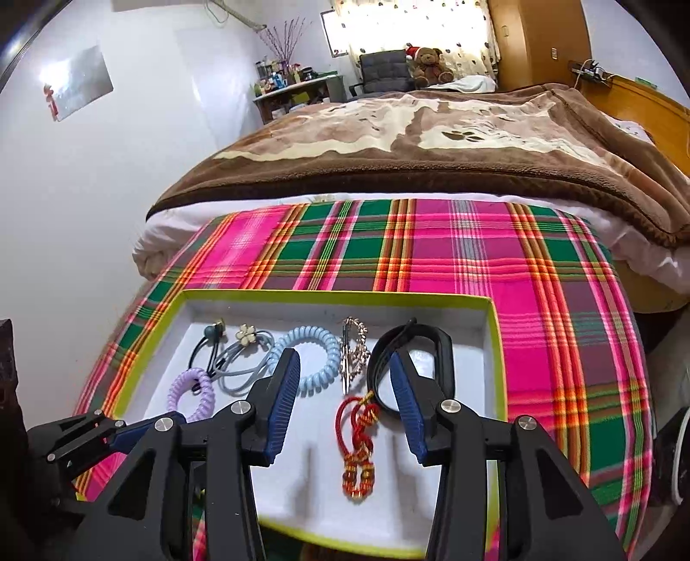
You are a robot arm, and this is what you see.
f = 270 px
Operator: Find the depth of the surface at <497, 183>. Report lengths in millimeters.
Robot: ~348 mm
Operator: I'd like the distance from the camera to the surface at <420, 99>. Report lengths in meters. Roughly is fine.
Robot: ~1.11 m
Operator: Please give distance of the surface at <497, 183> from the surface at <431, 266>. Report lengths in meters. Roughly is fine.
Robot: ~0.25 m
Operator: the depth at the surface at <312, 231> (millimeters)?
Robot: ~308 mm
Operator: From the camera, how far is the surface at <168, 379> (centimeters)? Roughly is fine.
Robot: ~20 cm
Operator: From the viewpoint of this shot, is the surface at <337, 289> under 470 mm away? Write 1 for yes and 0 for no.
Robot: 1
